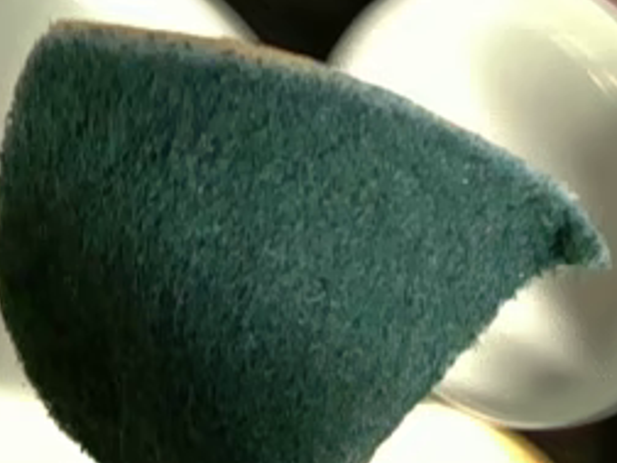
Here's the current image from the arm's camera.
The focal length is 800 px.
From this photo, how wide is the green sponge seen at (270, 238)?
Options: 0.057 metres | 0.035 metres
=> 0.057 metres
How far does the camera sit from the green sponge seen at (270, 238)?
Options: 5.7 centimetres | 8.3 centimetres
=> 8.3 centimetres
